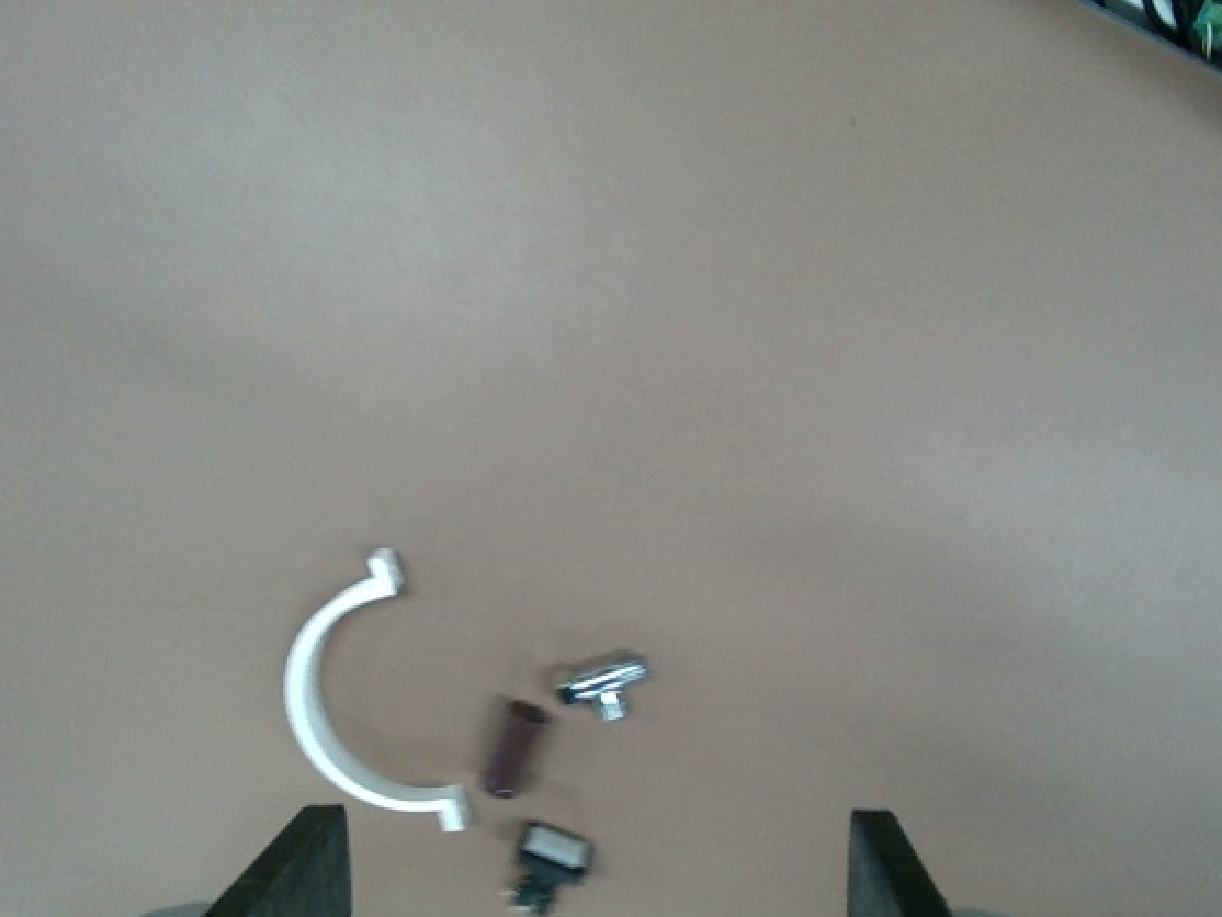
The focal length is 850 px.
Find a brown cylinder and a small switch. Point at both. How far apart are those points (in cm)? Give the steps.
Brown cylinder: at (516, 749), depth ≈ 57.0 cm
Small switch: at (547, 858), depth ≈ 57.9 cm
Offset across the image ≈ 8.0 cm
Depth offset = 57.9 - 57.0 = 0.9 cm
Distance = √(offset across the image² + depth offset²) = √(8.0² + 0.9²) = 8.1 cm
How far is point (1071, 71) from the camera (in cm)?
51.2
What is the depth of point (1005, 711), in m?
0.59
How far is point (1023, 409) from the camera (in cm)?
54.9
